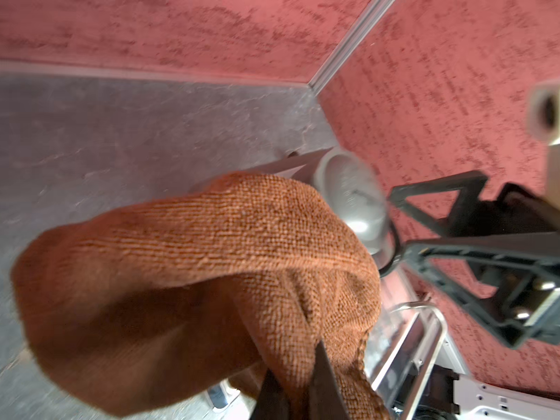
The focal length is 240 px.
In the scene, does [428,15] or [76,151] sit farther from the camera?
[428,15]

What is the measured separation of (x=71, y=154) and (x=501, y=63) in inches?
31.48

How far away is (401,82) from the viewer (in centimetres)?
61.1

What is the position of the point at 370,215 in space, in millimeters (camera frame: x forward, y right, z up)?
(143, 57, -3)

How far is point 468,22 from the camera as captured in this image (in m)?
0.48

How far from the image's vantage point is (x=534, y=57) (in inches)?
16.57

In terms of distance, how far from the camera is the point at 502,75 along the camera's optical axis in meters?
0.46

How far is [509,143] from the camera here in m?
0.48

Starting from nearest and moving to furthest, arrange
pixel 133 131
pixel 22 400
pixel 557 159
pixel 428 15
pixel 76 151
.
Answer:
1. pixel 557 159
2. pixel 22 400
3. pixel 76 151
4. pixel 133 131
5. pixel 428 15

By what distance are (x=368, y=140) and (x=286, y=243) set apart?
0.75 meters

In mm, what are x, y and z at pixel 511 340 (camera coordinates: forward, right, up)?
(128, 136, -72)

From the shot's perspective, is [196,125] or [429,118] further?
[429,118]

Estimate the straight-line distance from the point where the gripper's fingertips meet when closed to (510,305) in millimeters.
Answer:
131

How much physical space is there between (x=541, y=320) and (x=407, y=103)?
626 millimetres

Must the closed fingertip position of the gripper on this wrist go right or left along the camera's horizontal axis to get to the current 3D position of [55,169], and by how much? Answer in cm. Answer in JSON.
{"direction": "left", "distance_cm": 31.5}

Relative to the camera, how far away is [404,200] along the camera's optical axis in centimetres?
21.6

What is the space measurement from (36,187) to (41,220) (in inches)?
1.72

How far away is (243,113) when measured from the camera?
1.858 ft

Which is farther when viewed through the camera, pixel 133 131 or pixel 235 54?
pixel 235 54

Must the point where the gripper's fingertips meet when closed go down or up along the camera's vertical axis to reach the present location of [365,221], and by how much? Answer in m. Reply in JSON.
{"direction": "up", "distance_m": 0.043}

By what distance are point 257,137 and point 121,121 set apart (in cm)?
25.9

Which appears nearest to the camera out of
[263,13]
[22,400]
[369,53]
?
[22,400]

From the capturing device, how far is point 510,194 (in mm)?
177

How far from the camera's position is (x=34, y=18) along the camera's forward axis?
0.35m

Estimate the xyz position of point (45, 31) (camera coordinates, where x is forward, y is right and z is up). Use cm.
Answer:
(36.8, -33.8, 24.2)

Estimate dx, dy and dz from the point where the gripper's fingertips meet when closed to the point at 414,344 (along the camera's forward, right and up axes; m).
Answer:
(0.108, 0.114, -0.063)

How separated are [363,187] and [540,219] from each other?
0.376ft
